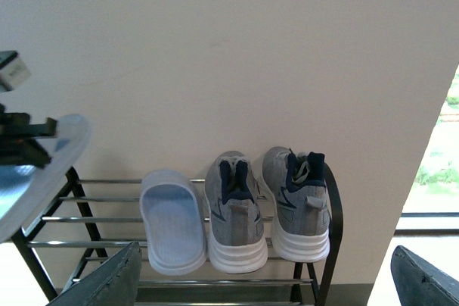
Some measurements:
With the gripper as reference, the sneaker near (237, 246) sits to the left.
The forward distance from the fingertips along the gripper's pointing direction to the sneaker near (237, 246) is 23.7 cm.
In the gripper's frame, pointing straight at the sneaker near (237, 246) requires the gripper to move down.
